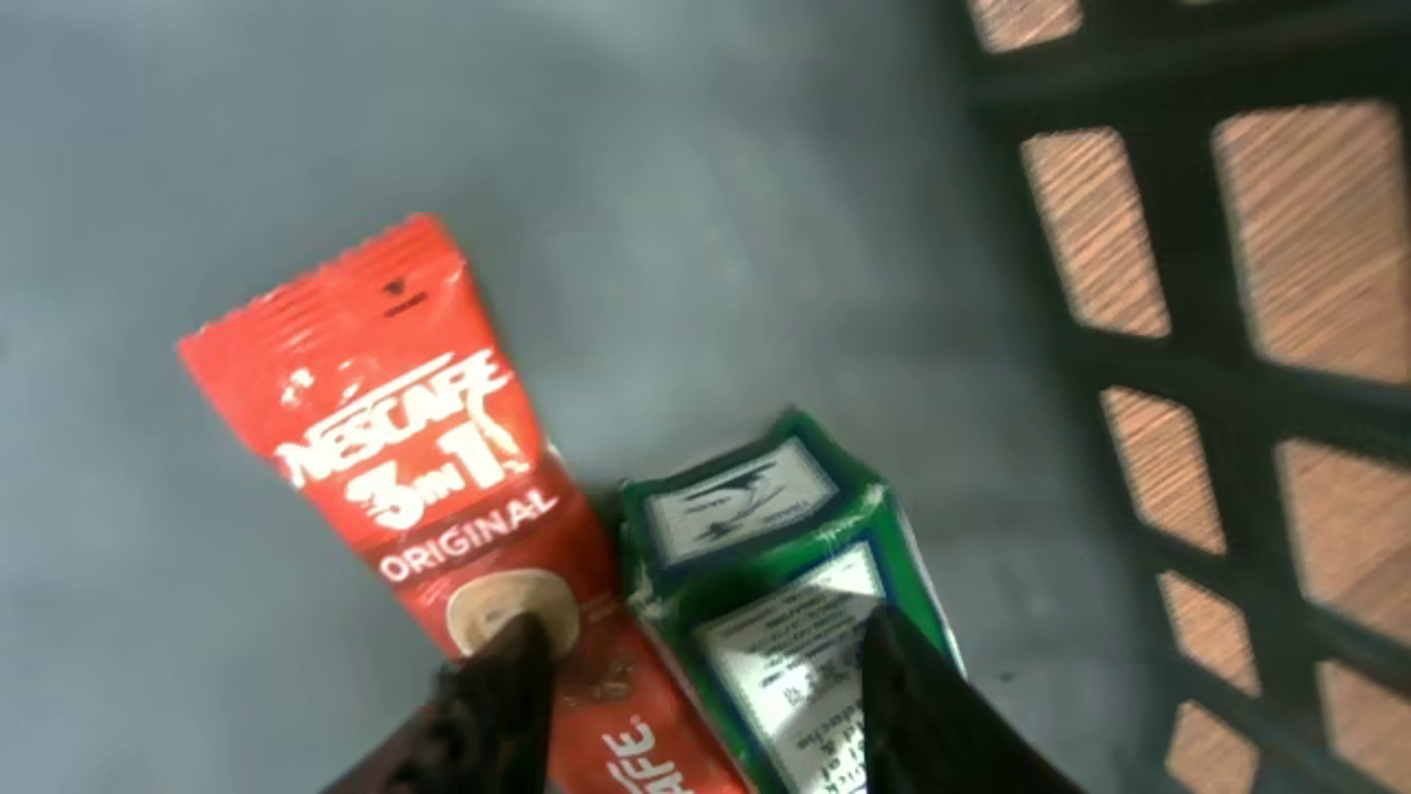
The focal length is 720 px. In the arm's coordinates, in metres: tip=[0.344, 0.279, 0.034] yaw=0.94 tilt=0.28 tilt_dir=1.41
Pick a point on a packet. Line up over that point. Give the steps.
Packet: at (766, 537)
Where the gripper would land: (700, 652)
Gap right in the image ≈ 0.006 m
Gap up in the image ≈ 0.021 m
Image right, in the arm's axes = (cos(yaw), sin(yaw)) = (cos(0.94), sin(0.94)) = (0.590, 0.808)
Image up, in the arm's axes = (-sin(yaw), cos(yaw)) = (-0.808, 0.590)
Move = gap right × image right + gap up × image up = 0.006 × (0.590, 0.808) + 0.021 × (-0.808, 0.590) = (-0.013, 0.017) m
Target = tip + move = (0.344, 0.279) + (-0.013, 0.017) = (0.331, 0.296) m
Length of the move = √((-0.013)² + 0.017²) = 0.021 m
Lined up already (within 0.02 m)? 0.021 ≥ 0.02, so no
